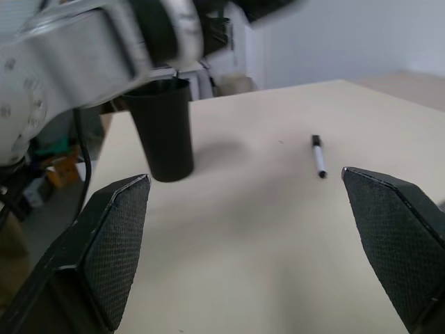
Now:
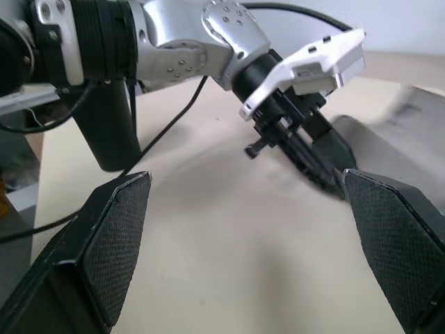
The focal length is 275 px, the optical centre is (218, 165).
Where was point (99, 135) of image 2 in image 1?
[156, 141]
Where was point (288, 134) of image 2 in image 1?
hidden
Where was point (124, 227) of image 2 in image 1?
on the gripper
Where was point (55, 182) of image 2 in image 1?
[109, 177]
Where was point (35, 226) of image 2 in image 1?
hidden
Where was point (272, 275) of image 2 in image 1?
out of view
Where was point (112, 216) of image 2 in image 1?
on the gripper
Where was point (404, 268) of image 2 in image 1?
on the gripper
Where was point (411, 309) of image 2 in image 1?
on the gripper
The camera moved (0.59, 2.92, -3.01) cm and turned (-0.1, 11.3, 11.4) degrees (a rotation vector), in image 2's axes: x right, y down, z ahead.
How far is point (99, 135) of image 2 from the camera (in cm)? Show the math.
Same point in image 1: (156, 141)
Lens distortion: small
Corrected for the turn = (156, 141) rotated by (0.1, -11.3, -11.4) degrees = (92, 158)
Parallax in y = 158 - 135 = 23 px
Pixels from centre = 158 - 165 = -7 px
Depth = (focal length * move down - pixels from centre * move ahead) / parallax = (275 * 2.92 - (-7) * (-3.01)) / 23 = (803 - 21.07) / 23 = 781.93 / 23 = 34.0 cm
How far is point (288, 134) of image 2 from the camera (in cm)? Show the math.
Same point in image 1: hidden, so can't triangulate
Depth by eye ~ 24.3 cm
